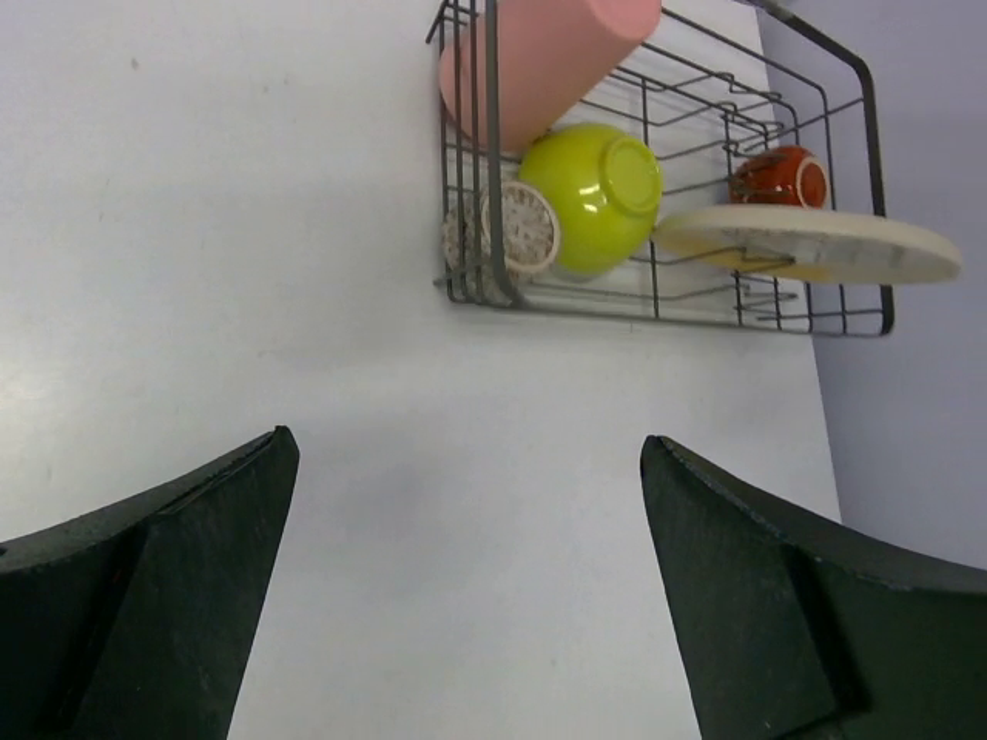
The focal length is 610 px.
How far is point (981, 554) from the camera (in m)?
0.584
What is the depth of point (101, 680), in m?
0.076
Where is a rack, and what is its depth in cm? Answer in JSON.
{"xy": [697, 93], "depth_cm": 57.0}
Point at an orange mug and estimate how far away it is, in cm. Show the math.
Location: (787, 176)
Endpoints: (736, 172), (827, 178)
Apparent span = √((827 − 736)² + (178 − 172)²) = 91 px
Physical span ≈ 7.6 cm
Depth = focal length × physical span ÷ apparent span = 610 × 7.6 ÷ 91 = 50.9 cm
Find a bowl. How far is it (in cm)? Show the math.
Location: (594, 173)
Endpoints: (570, 128), (625, 259)
Apparent span = √((625 − 570)² + (259 − 128)²) = 142 px
Physical span ≈ 9.7 cm
Depth = focal length × physical span ÷ apparent span = 610 × 9.7 ÷ 142 = 41.7 cm
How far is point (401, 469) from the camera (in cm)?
39.0
